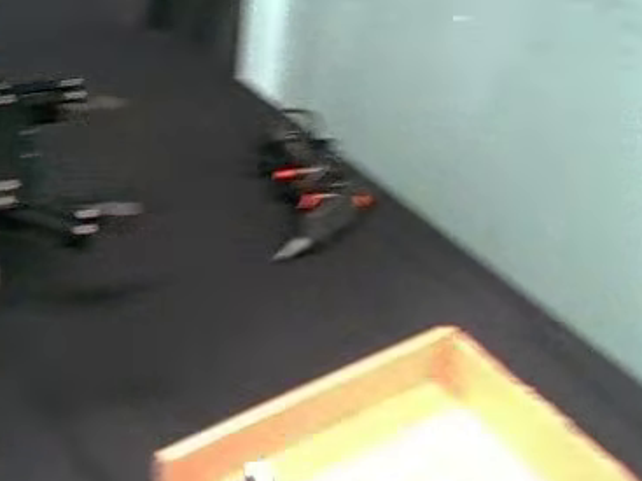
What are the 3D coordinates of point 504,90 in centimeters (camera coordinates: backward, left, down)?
(-85.1, -21.0, -17.3)

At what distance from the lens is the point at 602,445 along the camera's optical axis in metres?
0.430

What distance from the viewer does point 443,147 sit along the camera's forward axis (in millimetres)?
942

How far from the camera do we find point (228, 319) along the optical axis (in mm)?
446

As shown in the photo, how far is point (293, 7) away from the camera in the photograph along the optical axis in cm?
111.4

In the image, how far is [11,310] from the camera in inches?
15.96

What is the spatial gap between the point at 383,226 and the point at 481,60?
38.1cm

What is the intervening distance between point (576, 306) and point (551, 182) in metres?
0.147

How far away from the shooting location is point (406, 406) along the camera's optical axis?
1.366 ft

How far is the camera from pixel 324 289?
49.3 centimetres

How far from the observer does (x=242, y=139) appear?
651 millimetres

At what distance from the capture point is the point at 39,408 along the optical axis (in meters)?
0.352

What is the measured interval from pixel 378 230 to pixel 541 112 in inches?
13.55

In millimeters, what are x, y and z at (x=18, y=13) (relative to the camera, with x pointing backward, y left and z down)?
(-817, 368, -278)

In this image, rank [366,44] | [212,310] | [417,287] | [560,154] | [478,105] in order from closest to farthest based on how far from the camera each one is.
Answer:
1. [212,310]
2. [417,287]
3. [560,154]
4. [478,105]
5. [366,44]

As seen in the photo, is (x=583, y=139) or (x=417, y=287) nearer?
(x=417, y=287)

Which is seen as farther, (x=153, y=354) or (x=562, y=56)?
(x=562, y=56)

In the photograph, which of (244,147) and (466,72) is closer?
(244,147)

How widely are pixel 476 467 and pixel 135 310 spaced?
0.225 meters

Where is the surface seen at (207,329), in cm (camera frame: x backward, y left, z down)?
(-43.4, 7.3, 5.7)

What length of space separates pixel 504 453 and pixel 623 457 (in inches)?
3.06

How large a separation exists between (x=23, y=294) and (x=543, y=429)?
0.320 metres

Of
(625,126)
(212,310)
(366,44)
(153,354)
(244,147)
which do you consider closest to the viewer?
(153,354)
